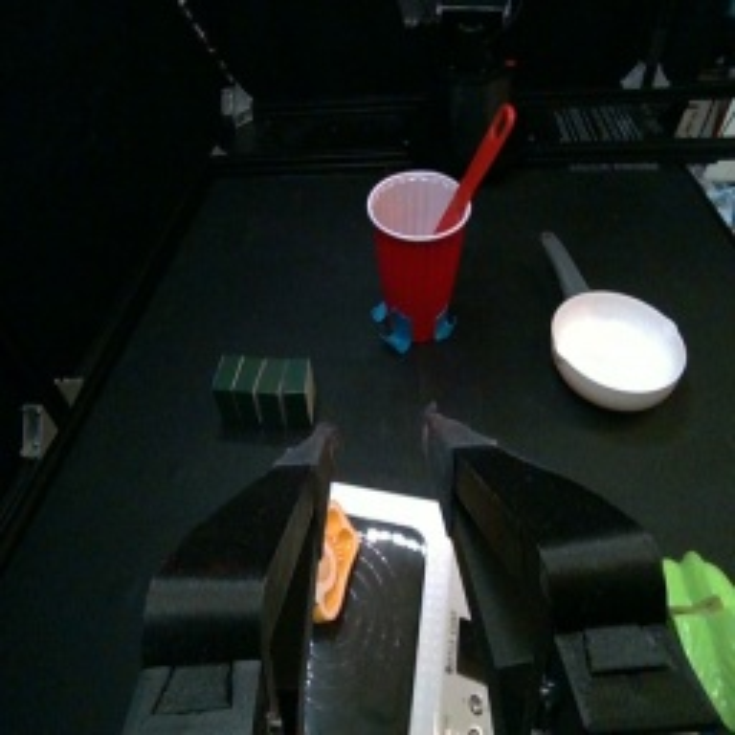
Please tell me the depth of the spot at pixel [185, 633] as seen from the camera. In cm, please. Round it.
Roughly 7 cm from the viewpoint.
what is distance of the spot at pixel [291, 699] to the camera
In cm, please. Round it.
Roughly 10 cm.
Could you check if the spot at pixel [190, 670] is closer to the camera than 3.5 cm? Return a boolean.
False
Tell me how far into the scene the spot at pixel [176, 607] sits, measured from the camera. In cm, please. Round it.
It's 7 cm away.
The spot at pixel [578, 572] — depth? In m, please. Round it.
It's about 0.07 m away.
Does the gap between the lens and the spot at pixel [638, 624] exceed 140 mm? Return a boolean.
False
